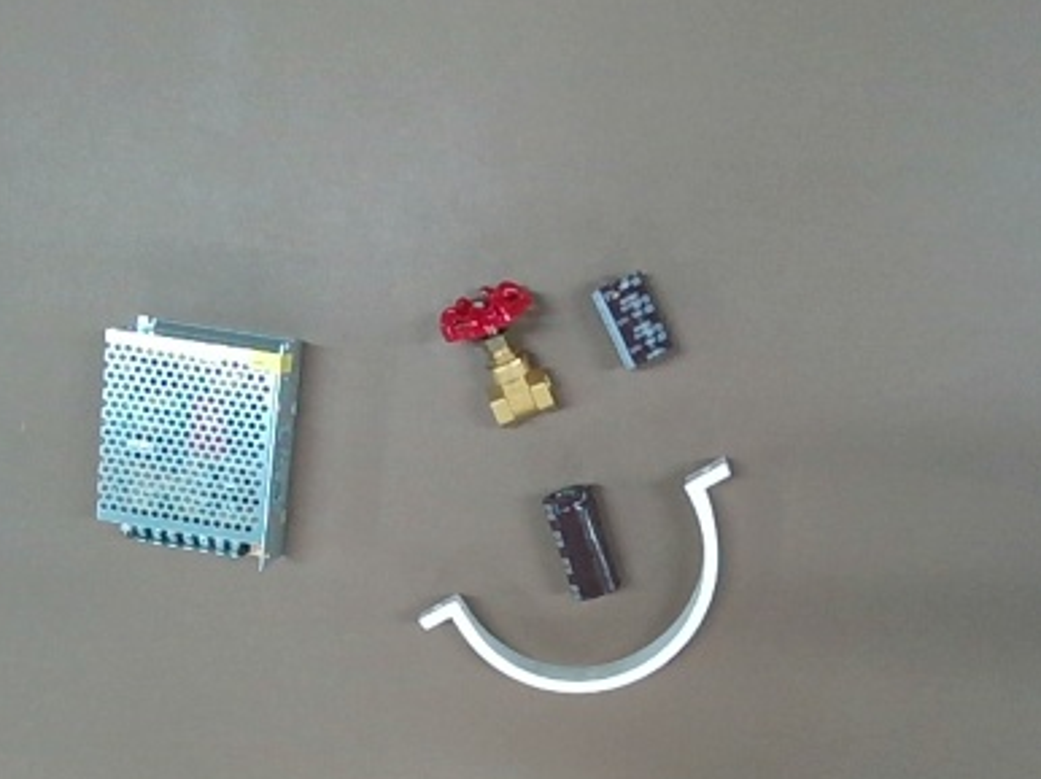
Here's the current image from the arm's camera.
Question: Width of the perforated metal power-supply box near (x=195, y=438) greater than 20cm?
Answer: no

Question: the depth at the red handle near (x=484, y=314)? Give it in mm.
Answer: It's about 556mm away.

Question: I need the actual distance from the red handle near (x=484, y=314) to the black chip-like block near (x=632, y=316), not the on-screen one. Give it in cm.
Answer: Roughly 8.0cm.

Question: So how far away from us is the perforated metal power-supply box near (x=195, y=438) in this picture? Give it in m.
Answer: I'd estimate 0.583m.

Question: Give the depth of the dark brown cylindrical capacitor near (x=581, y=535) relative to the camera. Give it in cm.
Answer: It's 59.4cm away.

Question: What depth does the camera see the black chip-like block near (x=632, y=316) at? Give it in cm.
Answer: 56.4cm, roughly.

